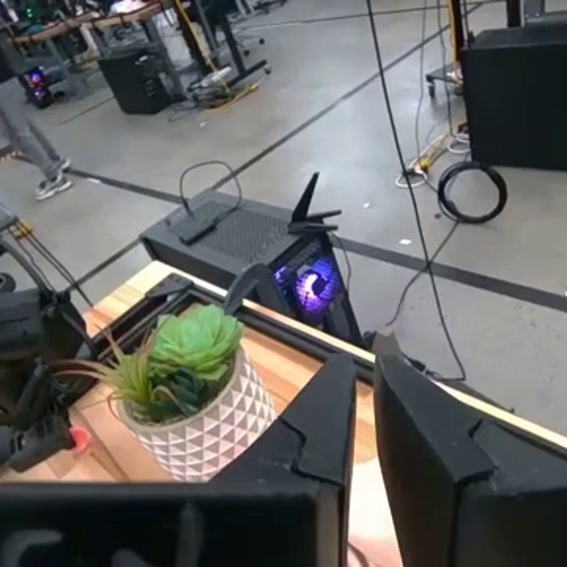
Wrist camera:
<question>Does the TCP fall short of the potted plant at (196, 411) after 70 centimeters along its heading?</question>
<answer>No.</answer>
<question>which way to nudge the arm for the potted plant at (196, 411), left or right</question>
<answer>Left.</answer>
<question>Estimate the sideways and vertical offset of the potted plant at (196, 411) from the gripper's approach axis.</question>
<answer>Left by 12.0 centimeters / down by 20.7 centimeters.</answer>
